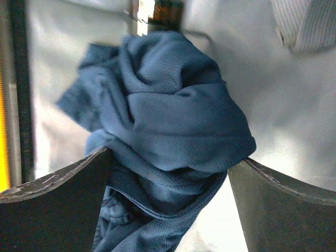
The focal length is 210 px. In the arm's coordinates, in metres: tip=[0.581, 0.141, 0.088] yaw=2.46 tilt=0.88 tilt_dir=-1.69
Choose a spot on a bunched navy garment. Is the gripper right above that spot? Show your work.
Bunched navy garment: pixel (173, 104)
Spot straight below the gripper: (167, 155)
Gap right in the picture ≈ 0.021 m
Gap up in the picture ≈ 0.038 m
Picture right, in the arm's axes = (cos(yaw), sin(yaw)) = (cos(2.46), sin(2.46)) = (-0.777, 0.630)
Picture up, in the arm's axes = (-sin(yaw), cos(yaw)) = (-0.630, -0.777)
Move = gap right × picture right + gap up × picture up = 0.021 × (-0.777, 0.630) + 0.038 × (-0.630, -0.777) = (-0.040, -0.016) m
Goal = tip + move = (0.581, 0.141) + (-0.040, -0.016) = (0.541, 0.125) m
Length of the move = √((-0.040)² + (-0.016)²) = 0.043 m
Lined up (within 0.02 m)? 0.043 ≥ 0.02, so no
